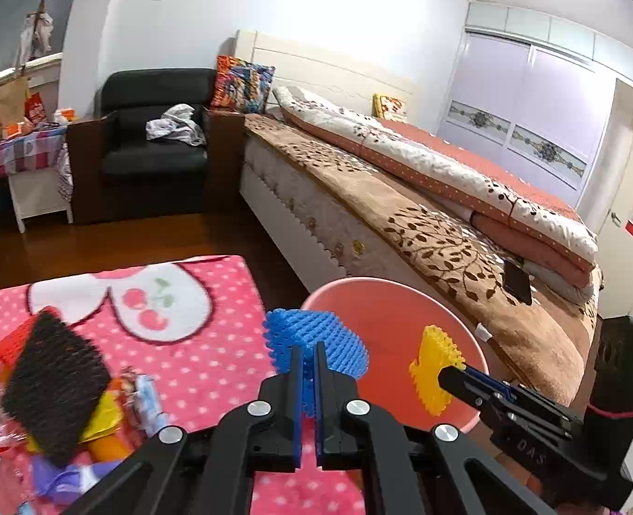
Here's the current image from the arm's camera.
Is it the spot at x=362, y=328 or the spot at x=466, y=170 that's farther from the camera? the spot at x=466, y=170
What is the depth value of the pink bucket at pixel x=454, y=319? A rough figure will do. 33 cm
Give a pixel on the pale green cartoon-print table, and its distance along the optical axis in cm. not in frame
